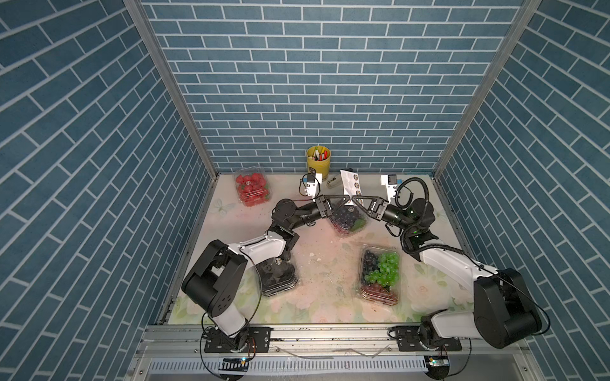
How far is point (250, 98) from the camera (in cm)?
95.6
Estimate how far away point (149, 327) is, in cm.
78.1
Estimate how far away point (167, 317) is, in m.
0.810
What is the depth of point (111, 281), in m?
0.639
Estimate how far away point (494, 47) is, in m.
0.821
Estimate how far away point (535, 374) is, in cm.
71.3
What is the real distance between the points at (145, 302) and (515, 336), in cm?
99.4
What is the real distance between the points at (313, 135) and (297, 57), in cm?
33.7
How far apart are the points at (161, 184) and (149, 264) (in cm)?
27.8
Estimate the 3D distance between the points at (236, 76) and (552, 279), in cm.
121.2
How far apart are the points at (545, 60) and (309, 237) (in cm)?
95.8
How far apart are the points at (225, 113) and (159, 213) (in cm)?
48.2
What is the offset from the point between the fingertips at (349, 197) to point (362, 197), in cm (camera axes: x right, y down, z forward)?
4.1, -0.2, -0.6
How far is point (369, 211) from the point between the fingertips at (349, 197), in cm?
7.3
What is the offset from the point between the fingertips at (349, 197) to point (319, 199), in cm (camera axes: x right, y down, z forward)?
-9.2, 0.5, -4.3
